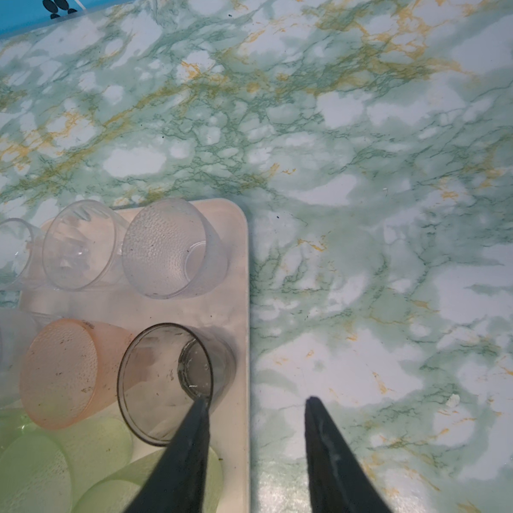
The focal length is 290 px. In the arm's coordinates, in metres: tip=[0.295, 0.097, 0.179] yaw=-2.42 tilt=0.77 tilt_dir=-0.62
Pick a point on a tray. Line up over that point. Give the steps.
Tray: at (216, 312)
Going straight down, the gripper lands at: (295, 365)
Error right in the image ≈ -0.073 m
Error up in the image ≈ 0.044 m
Image right, in the arm's axes = (cos(yaw), sin(yaw)) = (cos(-2.42), sin(-2.42)) = (-0.751, -0.661)
Image up, in the arm's axes = (-sin(yaw), cos(yaw)) = (0.661, -0.751)
Move = error right × image right + error up × image up = -0.073 × (-0.751, -0.661) + 0.044 × (0.661, -0.751) = (0.084, 0.015) m
Target = tip + move = (0.295, 0.097) + (0.084, 0.015) = (0.379, 0.112) m
Length of the move = √(0.084² + 0.015²) = 0.085 m
Lined up before moving (within 0.02 m)? 0.085 ≥ 0.02, so no
